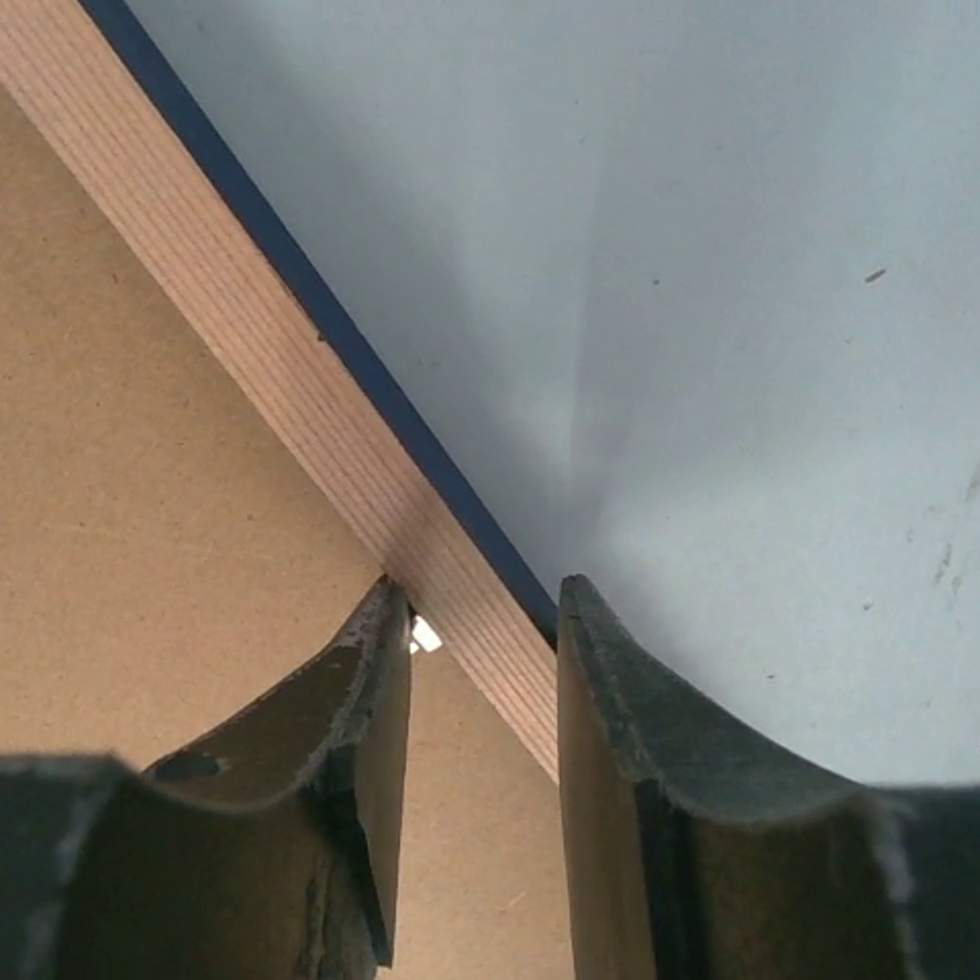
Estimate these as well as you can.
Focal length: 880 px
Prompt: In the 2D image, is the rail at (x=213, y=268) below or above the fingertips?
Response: above

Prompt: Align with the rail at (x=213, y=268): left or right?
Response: left

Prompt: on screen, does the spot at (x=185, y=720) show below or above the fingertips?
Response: below

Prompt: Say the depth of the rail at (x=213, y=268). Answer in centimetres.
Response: 12.3

